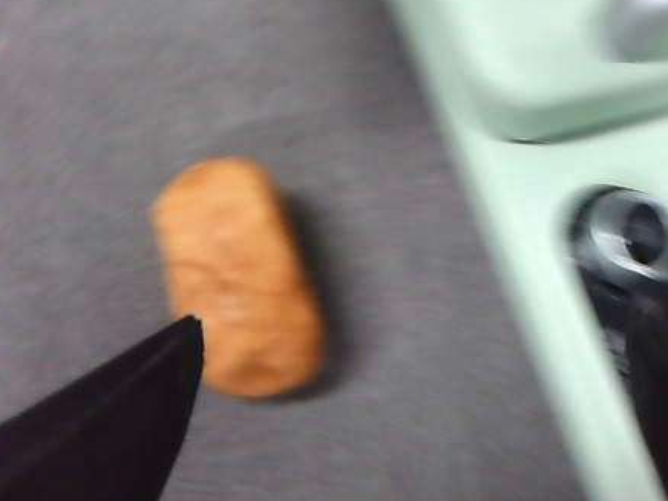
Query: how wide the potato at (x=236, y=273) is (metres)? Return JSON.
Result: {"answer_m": 0.051}
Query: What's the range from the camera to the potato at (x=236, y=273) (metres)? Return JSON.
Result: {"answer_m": 0.262}
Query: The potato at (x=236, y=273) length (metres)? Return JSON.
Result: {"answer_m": 0.097}
